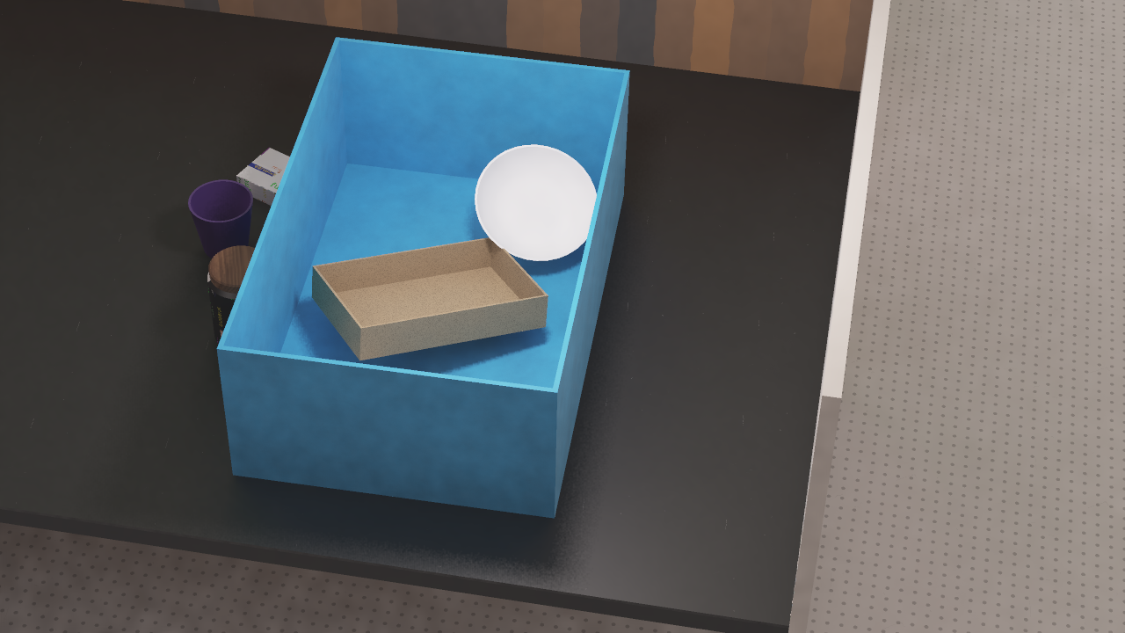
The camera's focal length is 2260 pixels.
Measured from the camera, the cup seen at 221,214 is 3.06 m away.
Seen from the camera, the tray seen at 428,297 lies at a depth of 2.95 m.
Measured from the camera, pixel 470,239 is 3.08 m away.
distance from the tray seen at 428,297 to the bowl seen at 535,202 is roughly 0.22 m
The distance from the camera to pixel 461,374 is 2.89 m.
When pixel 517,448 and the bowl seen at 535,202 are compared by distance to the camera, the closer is pixel 517,448.
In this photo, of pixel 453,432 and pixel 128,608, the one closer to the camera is pixel 453,432.
